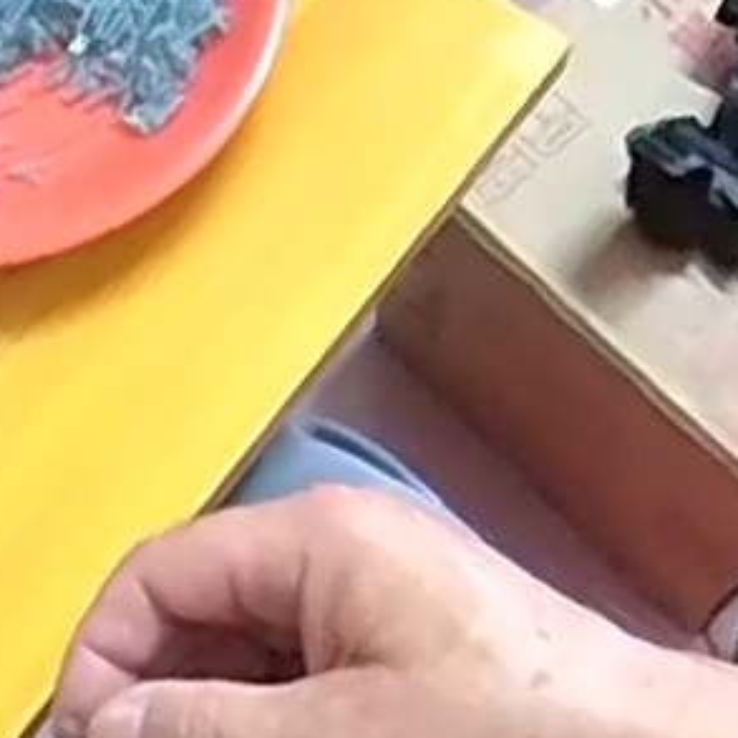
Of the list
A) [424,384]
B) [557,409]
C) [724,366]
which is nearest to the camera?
[724,366]

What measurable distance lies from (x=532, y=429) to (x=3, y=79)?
1.656 ft

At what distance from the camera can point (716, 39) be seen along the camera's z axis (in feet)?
2.660

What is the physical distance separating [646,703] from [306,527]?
8.1cm

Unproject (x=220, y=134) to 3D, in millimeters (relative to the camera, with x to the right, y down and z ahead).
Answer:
(-43, -68, 467)

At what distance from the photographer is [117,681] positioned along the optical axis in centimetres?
35.7

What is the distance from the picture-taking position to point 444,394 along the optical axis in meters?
1.001

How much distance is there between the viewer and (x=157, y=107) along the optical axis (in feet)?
1.576

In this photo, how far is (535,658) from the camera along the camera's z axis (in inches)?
13.01

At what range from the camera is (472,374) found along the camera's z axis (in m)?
0.937

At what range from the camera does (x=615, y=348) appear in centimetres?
76.9

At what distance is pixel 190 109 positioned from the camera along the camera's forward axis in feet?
1.561

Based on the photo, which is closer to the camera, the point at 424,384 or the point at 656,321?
the point at 656,321

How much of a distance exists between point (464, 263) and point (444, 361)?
0.498 feet

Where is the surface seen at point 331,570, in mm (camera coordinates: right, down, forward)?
(-8, 43, 340)

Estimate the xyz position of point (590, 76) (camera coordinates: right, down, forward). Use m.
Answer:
(0.112, -0.147, 0.817)

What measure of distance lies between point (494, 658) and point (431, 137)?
0.211m

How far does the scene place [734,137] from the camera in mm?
805

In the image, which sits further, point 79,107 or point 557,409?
point 557,409

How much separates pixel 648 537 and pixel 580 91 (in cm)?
26.1

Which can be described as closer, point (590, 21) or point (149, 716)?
point (149, 716)

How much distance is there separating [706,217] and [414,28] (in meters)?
0.295

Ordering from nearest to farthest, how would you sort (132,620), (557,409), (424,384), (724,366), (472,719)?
1. (472,719)
2. (132,620)
3. (724,366)
4. (557,409)
5. (424,384)
